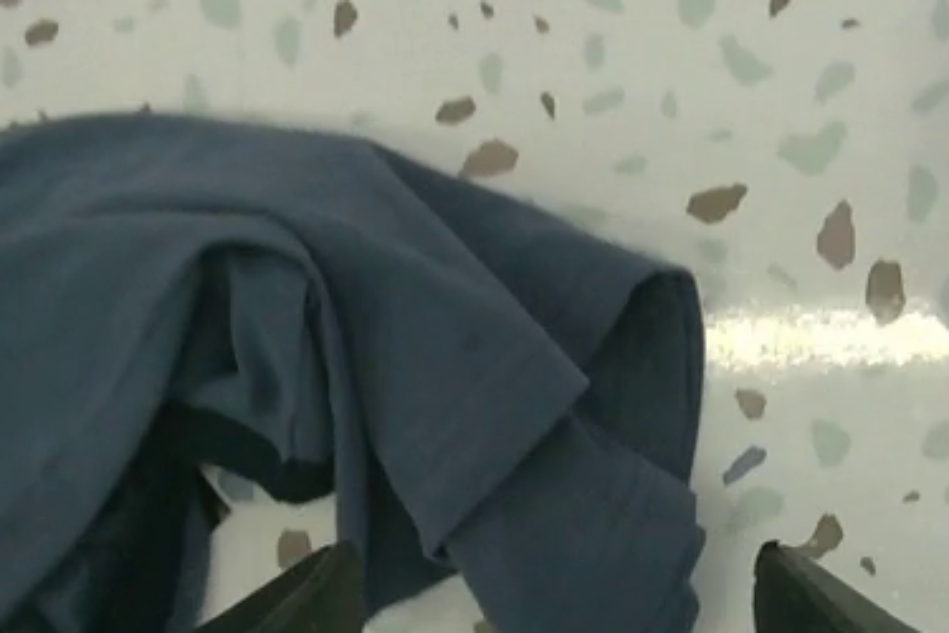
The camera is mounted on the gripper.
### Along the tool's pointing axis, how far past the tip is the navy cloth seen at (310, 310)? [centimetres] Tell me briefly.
Approximately 11.0 centimeters.

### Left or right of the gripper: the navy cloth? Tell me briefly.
The navy cloth? left.

